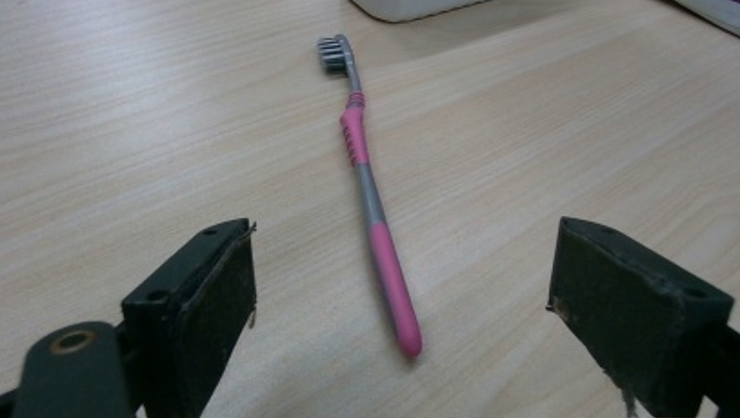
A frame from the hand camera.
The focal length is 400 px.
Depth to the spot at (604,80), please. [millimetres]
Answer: Approx. 240 millimetres.
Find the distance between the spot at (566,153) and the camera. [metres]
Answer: Approx. 0.197 metres.
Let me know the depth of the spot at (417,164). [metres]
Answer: Approx. 0.184 metres.
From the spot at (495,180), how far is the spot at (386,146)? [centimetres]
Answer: Approx. 5.4 centimetres.
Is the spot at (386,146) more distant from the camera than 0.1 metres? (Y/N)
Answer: Y.
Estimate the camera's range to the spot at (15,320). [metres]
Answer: Approx. 0.128 metres.
